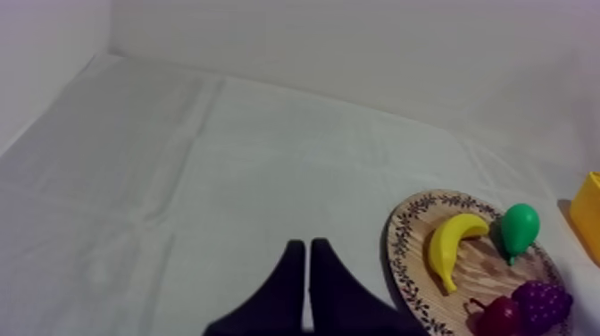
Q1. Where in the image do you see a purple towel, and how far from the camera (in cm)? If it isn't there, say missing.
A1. missing

Q2. How far is the grapes from where the picture was taken? In cm, please. If it isn't there, say missing.
A2. 30.5

Q3. How far back from the lens is the point at [153, 315]? In cm, please.
A3. 25.4

Q4. Where along the depth axis is the point at [12, 239], counting from the camera? In cm, please.
A4. 25.3

